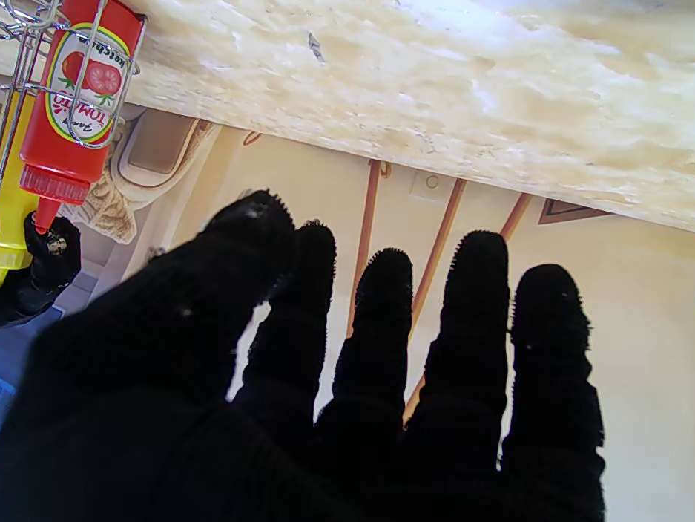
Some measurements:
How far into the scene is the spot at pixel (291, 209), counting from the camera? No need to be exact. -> about 20 inches
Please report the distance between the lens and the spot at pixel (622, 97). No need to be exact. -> about 8 inches
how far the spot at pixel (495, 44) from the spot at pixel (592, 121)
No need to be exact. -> about 3 inches
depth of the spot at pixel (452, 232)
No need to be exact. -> about 18 inches
